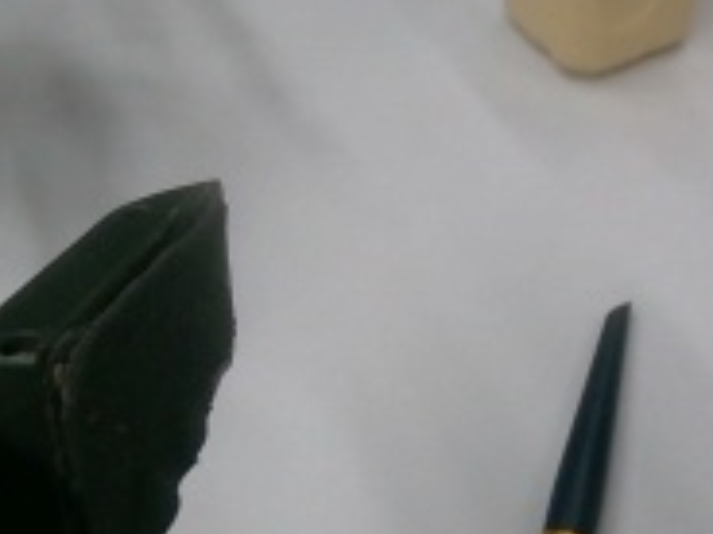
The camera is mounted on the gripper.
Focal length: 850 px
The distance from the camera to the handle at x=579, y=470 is 10.8 inches.
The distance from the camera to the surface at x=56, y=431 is 2.6 inches.
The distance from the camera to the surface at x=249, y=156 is 15.9 inches.
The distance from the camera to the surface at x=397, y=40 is 17.5 inches.
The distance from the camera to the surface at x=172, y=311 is 3.1 inches.
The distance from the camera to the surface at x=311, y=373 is 12.9 inches.
